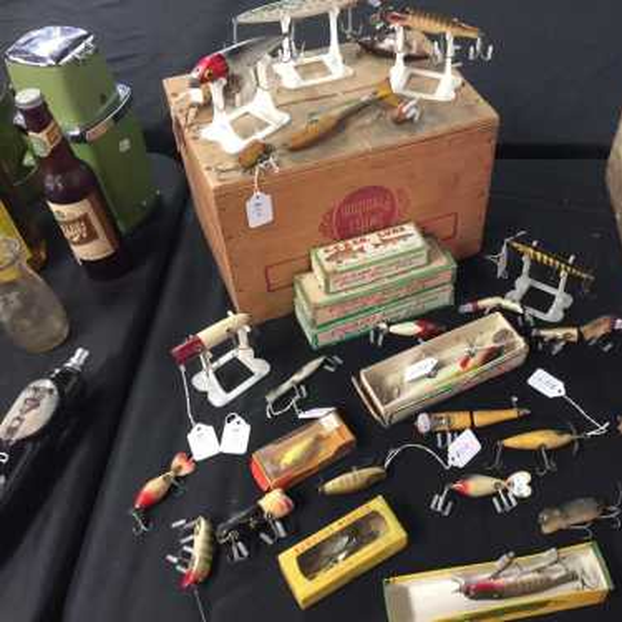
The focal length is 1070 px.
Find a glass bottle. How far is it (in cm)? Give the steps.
Location: (73, 193)
Edge pixels: (24, 90), (115, 277)
Apparent span = sqrt((115 - 24)**2 + (277 - 90)**2) = 208 px
Real span ~ 21.5 cm
Distance = focal length * real span / apparent span = 1070 * 21.5 / 208 = 110.6 cm
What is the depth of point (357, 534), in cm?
101.3
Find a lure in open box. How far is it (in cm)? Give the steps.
Location: (443, 369)
Edge pixels: (364, 400), (519, 335)
Apparent span = sqrt((519 - 364)**2 + (400 - 335)**2) = 168 px
Real span ~ 17.8 cm
Distance = focal length * real span / apparent span = 1070 * 17.8 / 168 = 113.4 cm
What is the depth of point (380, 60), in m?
1.217
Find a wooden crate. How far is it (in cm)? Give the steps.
Location: (340, 184)
Edge pixels: (198, 214), (493, 145)
Apparent span = sqrt((493 - 198)**2 + (214 - 145)**2) = 303 px
Real span ~ 32.1 cm
Distance = focal length * real span / apparent span = 1070 * 32.1 / 303 = 113.4 cm
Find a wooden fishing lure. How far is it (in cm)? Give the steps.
Location: (516, 584)
Edge pixels: (461, 592), (578, 576)
Apparent span = sqrt((578 - 461)**2 + (592 - 576)**2) = 118 px
Real span ~ 10.6 cm
Distance = focal length * real span / apparent span = 1070 * 10.6 / 118 = 96.1 cm
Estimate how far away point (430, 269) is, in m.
1.159
